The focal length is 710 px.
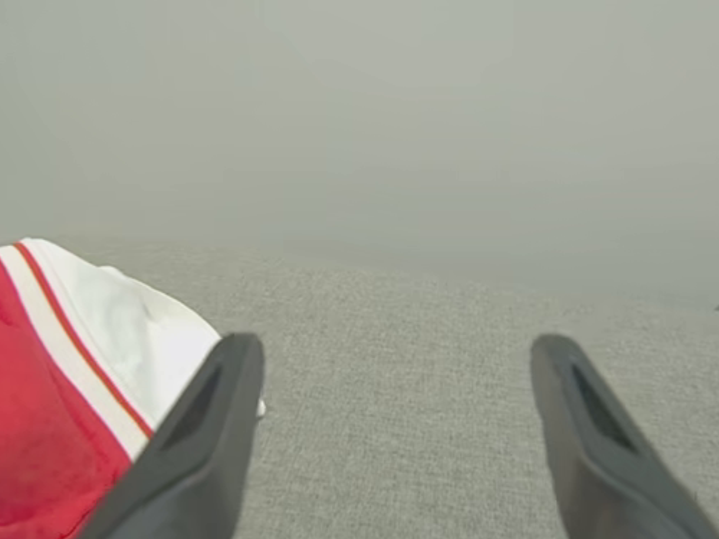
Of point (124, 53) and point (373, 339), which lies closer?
point (373, 339)

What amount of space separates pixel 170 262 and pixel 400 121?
0.346m

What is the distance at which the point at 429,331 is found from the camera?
1.177 ft

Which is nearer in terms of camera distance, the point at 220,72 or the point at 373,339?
the point at 373,339

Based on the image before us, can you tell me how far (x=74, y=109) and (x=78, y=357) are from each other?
583 mm

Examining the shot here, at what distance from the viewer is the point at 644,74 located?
62.7cm

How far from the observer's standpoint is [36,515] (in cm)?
21.8

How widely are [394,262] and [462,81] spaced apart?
0.202 meters

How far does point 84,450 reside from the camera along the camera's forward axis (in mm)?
239

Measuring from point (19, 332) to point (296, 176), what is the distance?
0.520 m

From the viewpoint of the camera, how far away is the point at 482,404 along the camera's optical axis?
0.303 metres

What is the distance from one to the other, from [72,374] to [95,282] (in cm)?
4.9

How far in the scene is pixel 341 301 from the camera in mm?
385

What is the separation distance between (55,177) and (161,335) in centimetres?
58.8

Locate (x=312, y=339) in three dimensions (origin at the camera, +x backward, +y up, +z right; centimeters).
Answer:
(-34.8, -3.5, -2.2)

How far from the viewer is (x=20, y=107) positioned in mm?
790

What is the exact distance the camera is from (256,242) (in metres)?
0.790

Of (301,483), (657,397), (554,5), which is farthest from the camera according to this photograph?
(554,5)

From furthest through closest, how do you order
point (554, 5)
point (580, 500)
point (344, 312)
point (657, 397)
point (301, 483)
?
point (554, 5) > point (344, 312) > point (657, 397) > point (301, 483) > point (580, 500)

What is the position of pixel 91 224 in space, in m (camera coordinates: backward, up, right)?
(-0.827, 0.049, -0.302)

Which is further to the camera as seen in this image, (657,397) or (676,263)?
(676,263)

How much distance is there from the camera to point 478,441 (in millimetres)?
281

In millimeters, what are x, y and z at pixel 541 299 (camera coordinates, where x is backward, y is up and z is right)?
(-390, -17, 103)
